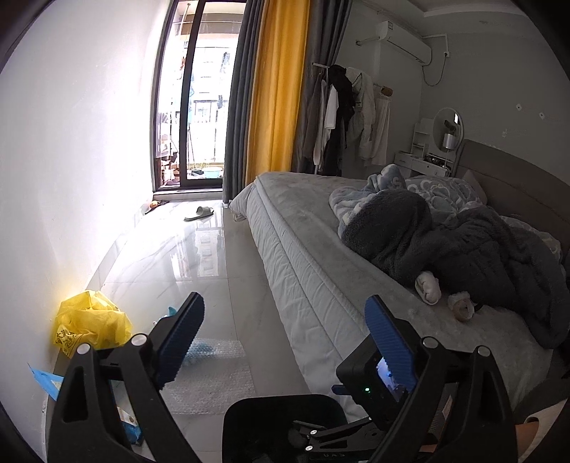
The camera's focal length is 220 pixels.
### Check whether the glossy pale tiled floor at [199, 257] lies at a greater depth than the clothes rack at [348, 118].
No

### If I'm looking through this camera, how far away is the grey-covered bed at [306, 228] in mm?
625

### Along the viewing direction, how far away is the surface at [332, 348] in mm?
355

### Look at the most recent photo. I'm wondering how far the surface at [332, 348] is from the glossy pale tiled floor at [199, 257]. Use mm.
1013

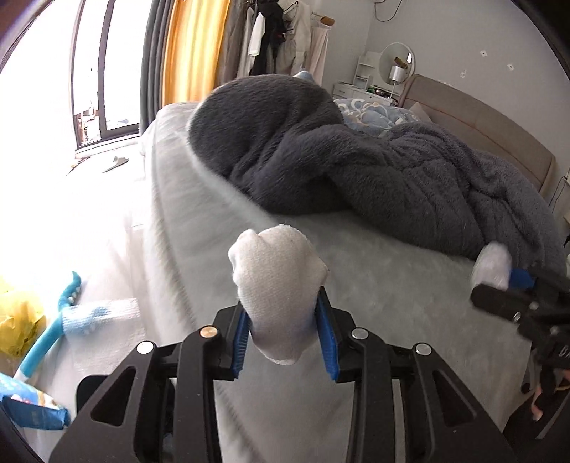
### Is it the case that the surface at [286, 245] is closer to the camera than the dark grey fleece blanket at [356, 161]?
Yes

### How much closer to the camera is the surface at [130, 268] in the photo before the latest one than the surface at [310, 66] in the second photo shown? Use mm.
518

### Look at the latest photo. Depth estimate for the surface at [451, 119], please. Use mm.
1213

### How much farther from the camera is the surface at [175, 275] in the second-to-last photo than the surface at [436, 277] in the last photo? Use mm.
769

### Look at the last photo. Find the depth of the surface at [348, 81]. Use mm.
1993

